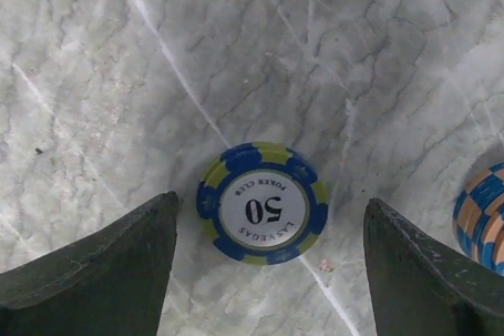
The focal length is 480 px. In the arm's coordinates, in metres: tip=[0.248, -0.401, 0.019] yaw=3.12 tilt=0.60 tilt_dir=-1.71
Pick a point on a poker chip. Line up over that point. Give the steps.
Poker chip: at (261, 195)
Spot straight below the gripper: (269, 203)
Gap right in the picture ≈ -0.002 m
Gap up in the picture ≈ 0.002 m
Picture right, in the arm's axes = (cos(yaw), sin(yaw)) = (cos(3.12), sin(3.12)) = (-1.000, 0.022)
Picture up, in the arm's axes = (-sin(yaw), cos(yaw)) = (-0.022, -1.000)
Move = gap right × picture right + gap up × picture up = -0.002 × (-1.000, 0.022) + 0.002 × (-0.022, -1.000) = (0.002, -0.002) m
New position = tip + move = (0.248, -0.401) + (0.002, -0.002) = (0.250, -0.403) m
Distance to move = √(0.002² + (-0.002)²) = 0.003 m
Lined up already (within 0.02 m)? 0.003 < 0.02, so yes
